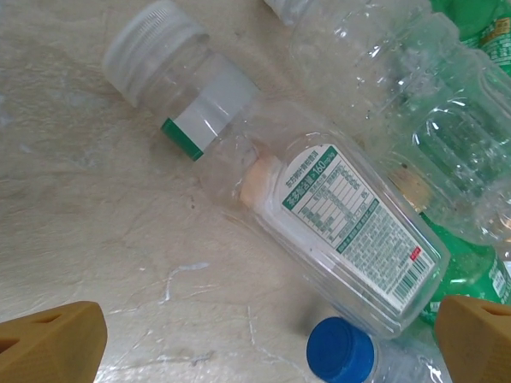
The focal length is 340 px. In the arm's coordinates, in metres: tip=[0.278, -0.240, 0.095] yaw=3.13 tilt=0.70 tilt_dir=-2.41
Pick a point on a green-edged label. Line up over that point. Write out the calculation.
Green-edged label: at (169, 128)
Going straight down, the gripper lands at: (182, 263)
Gap right in the picture ≈ -0.015 m
Gap up in the picture ≈ 0.059 m
Picture right, in the arm's axes = (cos(yaw), sin(yaw)) = (cos(3.13), sin(3.13)) = (-1.000, 0.012)
Picture up, in the arm's axes = (-sin(yaw), cos(yaw)) = (-0.012, -1.000)
Move = gap right * picture right + gap up * picture up = -0.015 * (-1.000, 0.012) + 0.059 * (-0.012, -1.000) = (0.014, -0.059) m
New position = tip + move = (0.278, -0.240) + (0.014, -0.059) = (0.292, -0.299) m
Length of the move = sqrt(0.014^2 + (-0.059)^2) = 0.061 m
Lined up already (within 0.02 m)? 0.061 >= 0.02, so no
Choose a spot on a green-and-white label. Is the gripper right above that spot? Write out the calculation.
Green-and-white label: at (325, 192)
Going straight down, the gripper lands at: (182, 263)
Gap right in the picture ≈ 0.035 m
Gap up in the picture ≈ 0.034 m
Picture right, in the arm's axes = (cos(yaw), sin(yaw)) = (cos(3.13), sin(3.13)) = (-1.000, 0.012)
Picture up, in the arm's axes = (-sin(yaw), cos(yaw)) = (-0.012, -1.000)
Move = gap right * picture right + gap up * picture up = 0.035 * (-1.000, 0.012) + 0.034 * (-0.012, -1.000) = (-0.035, -0.034) m
New position = tip + move = (0.278, -0.240) + (-0.035, -0.034) = (0.243, -0.274) m
Length of the move = sqrt((-0.035)^2 + (-0.034)^2) = 0.049 m
Lined up (within 0.02 m)? 0.049 >= 0.02, so no
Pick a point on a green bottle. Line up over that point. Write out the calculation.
Green bottle: at (476, 273)
Going straight down, the gripper lands at: (182, 263)
Gap right in the picture ≈ 0.140 m
Gap up in the picture ≈ -0.008 m
Picture right, in the arm's axes = (cos(yaw), sin(yaw)) = (cos(3.13), sin(3.13)) = (-1.000, 0.012)
Picture up, in the arm's axes = (-sin(yaw), cos(yaw)) = (-0.012, -1.000)
Move = gap right * picture right + gap up * picture up = 0.140 * (-1.000, 0.012) + (-0.008) * (-0.012, -1.000) = (-0.140, 0.010) m
New position = tip + move = (0.278, -0.240) + (-0.140, 0.010) = (0.138, -0.230) m
Length of the move = sqrt((-0.140)^2 + 0.010^2) = 0.140 m
Lined up already (within 0.02 m)? 0.140 >= 0.02, so no
